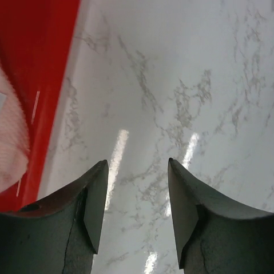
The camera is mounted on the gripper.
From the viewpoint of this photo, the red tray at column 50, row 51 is 25.8 cm away.
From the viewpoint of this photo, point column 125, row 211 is 34.7 cm away.
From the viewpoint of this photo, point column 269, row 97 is 38.5 cm away.
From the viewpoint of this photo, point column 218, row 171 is 38.8 cm away.
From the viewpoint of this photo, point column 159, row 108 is 32.4 cm away.
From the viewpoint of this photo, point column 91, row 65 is 28.0 cm away.
